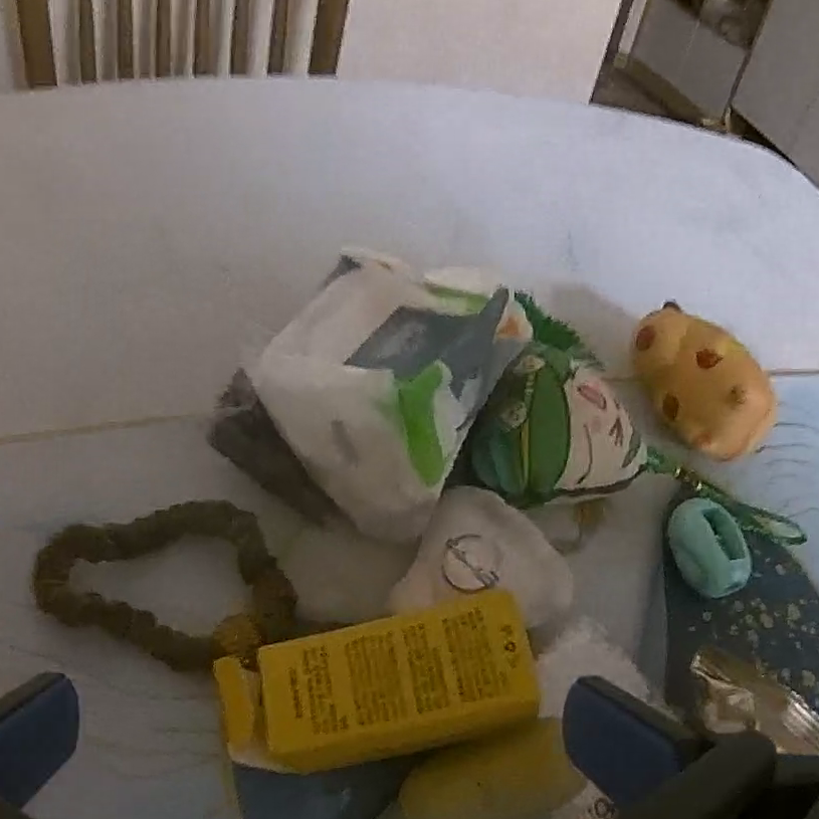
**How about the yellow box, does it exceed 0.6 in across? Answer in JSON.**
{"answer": true}

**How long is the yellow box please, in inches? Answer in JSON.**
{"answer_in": 3.2}

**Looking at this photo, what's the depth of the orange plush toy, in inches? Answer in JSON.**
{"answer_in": 10.6}

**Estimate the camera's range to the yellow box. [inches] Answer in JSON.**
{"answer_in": 7.2}

